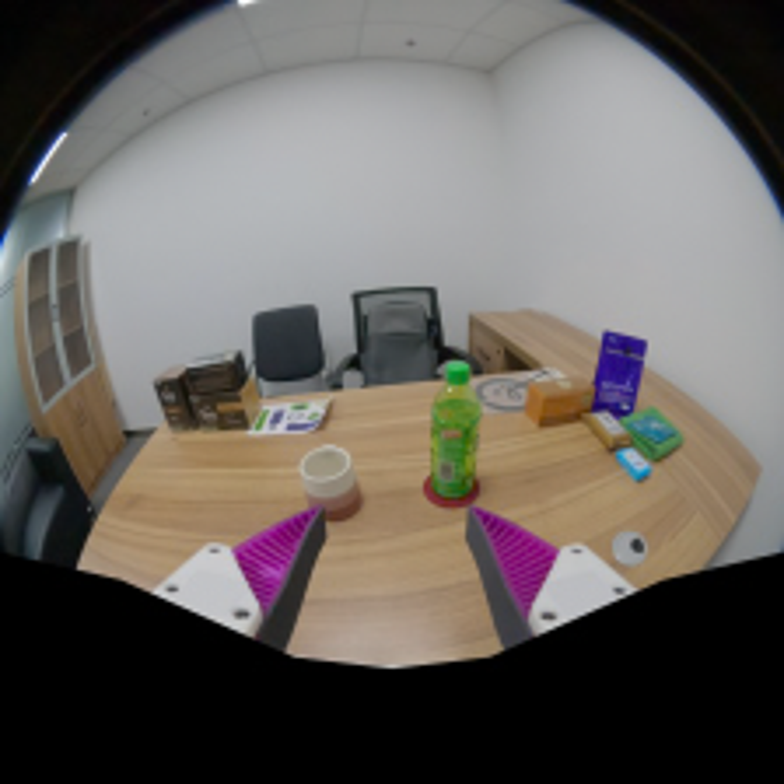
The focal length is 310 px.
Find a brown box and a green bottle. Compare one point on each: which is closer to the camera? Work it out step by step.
Brown box: at (558, 400), depth ≈ 54.9 cm
Green bottle: at (456, 411), depth ≈ 36.1 cm
Compare the depths: 36.1 < 54.9
Answer: green bottle
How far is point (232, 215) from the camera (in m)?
1.43
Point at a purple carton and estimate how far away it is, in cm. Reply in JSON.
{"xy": [621, 358], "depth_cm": 53.5}
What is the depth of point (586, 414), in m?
0.56
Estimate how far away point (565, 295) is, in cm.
132.0
